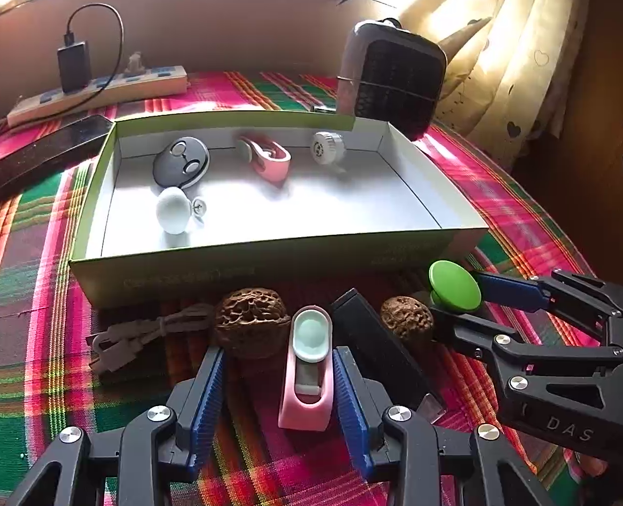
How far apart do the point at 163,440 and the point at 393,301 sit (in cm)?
11.0

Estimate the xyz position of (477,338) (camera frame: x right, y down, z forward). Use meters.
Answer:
(0.076, 0.036, 0.121)

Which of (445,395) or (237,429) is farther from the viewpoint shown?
(445,395)

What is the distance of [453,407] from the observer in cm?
12.9

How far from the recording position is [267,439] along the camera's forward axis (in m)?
0.10

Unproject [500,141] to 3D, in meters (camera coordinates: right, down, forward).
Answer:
(0.590, -0.350, 0.775)

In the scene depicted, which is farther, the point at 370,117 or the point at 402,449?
the point at 370,117

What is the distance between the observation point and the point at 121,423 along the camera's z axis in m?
0.09

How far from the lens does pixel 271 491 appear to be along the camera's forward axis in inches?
3.48

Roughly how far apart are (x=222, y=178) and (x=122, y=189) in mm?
72

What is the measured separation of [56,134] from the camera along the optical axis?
20.6 centimetres

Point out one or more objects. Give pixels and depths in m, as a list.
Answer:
- pale mint oval cap [311,335]: 0.115 m
- black ridged bar [377,346]: 0.114 m
- wrinkled brown walnut [250,322]: 0.112 m

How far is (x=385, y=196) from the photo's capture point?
0.784 ft

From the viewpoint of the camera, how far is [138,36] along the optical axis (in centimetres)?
35.8

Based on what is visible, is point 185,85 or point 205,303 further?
point 185,85

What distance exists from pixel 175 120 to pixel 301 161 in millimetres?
106

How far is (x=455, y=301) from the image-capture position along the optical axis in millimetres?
135

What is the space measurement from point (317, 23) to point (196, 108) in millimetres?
366
